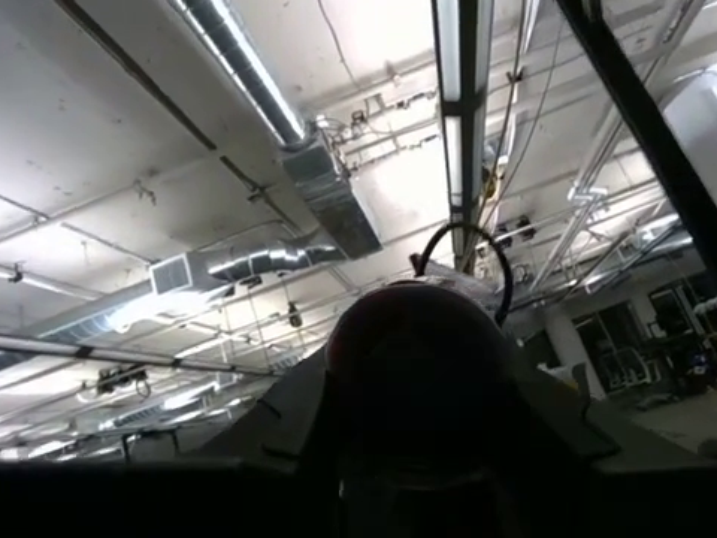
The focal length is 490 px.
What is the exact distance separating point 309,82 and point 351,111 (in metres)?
0.346

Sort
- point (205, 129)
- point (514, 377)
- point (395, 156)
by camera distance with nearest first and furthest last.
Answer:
point (514, 377), point (205, 129), point (395, 156)

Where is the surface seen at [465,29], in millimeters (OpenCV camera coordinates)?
(363, -814, 1636)

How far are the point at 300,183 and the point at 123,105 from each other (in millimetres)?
1052

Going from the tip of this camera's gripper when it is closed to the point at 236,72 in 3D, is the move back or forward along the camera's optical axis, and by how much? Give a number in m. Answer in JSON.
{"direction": "forward", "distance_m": 2.075}

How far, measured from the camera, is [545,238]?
5.313 metres

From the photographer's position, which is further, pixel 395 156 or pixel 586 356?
pixel 586 356

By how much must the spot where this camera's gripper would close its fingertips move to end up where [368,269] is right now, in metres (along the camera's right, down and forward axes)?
(0.090, -0.011, 4.840)

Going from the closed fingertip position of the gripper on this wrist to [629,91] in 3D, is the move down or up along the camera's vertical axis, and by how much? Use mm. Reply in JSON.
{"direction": "up", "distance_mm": 260}

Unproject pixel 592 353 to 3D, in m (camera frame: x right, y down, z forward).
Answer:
(2.455, 0.886, 5.004)

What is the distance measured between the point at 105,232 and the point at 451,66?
9.222 ft

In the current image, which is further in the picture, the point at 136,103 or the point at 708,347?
the point at 708,347

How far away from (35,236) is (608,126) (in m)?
4.474

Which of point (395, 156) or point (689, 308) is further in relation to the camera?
point (689, 308)

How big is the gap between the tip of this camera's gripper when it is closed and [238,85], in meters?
2.410

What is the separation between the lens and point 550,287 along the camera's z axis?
5.249 m

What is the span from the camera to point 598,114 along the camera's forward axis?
389.2cm

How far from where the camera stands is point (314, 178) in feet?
9.909

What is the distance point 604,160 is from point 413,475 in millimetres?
4932

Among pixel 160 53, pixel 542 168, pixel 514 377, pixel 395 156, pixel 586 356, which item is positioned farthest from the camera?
pixel 586 356

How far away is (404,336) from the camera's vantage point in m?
0.082

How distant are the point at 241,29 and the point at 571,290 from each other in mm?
4352

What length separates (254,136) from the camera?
3081 mm

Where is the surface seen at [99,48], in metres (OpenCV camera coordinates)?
(-1.204, -1.025, 2.263)

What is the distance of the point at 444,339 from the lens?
81 millimetres

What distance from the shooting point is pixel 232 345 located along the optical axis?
17.489ft

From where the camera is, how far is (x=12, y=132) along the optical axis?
2.552 metres
